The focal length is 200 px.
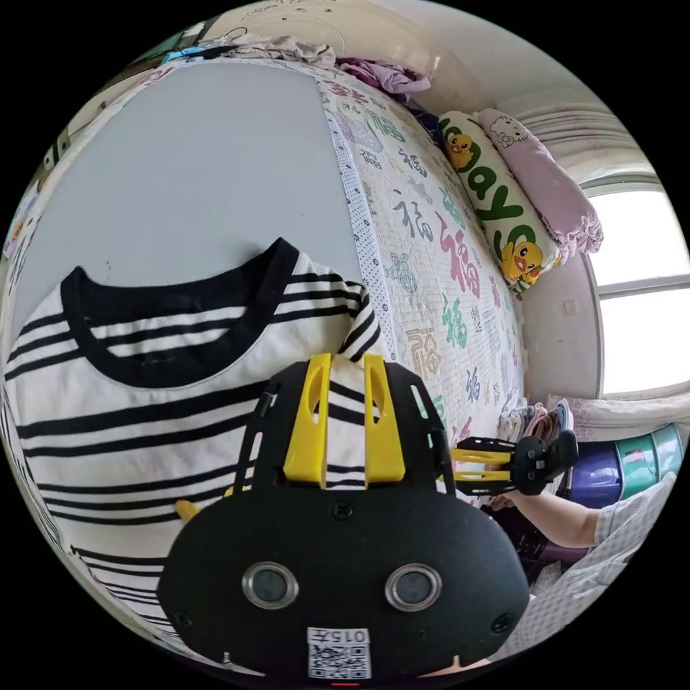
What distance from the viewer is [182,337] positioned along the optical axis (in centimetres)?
11.0

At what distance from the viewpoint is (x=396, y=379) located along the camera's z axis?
3.95 inches

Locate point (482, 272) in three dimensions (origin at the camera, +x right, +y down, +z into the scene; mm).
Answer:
(400, -239, 496)

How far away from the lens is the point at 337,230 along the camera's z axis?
200 millimetres

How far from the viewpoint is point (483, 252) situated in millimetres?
552

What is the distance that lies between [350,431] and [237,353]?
11.9 cm

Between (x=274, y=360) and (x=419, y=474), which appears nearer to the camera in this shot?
(x=419, y=474)

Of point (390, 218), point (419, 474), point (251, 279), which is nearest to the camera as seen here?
point (419, 474)

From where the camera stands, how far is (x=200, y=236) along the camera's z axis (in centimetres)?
12.0

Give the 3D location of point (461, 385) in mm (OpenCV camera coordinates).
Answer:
(204, 61, 331)

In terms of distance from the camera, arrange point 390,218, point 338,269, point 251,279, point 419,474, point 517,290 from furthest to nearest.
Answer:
point 517,290, point 390,218, point 338,269, point 251,279, point 419,474

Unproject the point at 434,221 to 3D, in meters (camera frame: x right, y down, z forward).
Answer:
(0.182, -0.277, 0.352)

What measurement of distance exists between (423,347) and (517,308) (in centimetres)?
104.8

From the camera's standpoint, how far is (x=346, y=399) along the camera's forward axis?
0.586 ft

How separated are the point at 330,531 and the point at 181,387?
0.128m

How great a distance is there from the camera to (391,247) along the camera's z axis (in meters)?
0.256

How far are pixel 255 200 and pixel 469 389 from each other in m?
0.445

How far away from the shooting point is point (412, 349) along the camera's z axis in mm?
259

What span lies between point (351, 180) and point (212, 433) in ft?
1.095

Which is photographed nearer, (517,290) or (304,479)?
(304,479)

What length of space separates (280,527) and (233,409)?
108mm

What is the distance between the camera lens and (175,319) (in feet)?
0.350

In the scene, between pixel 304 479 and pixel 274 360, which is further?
pixel 274 360
